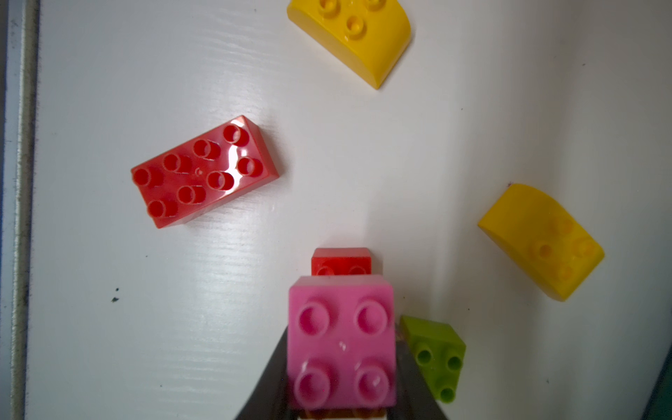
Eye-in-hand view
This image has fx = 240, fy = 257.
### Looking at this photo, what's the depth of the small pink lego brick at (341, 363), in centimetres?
6.9 cm

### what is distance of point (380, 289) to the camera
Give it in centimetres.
7.2 cm

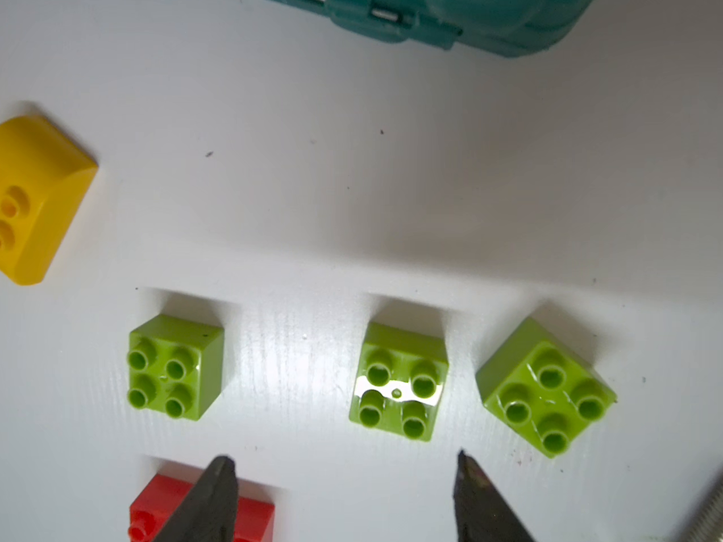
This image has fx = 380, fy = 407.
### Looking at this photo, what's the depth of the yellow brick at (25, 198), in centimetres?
13.9 cm

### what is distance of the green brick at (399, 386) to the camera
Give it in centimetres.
14.1 cm

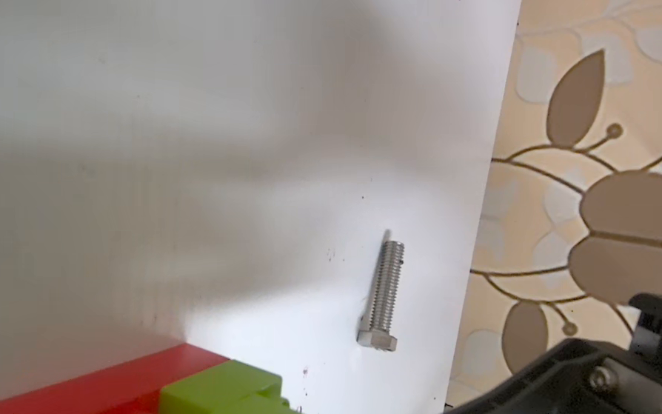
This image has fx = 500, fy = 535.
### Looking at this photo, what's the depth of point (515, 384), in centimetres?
13.6 cm

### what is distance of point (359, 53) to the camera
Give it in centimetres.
24.3 cm

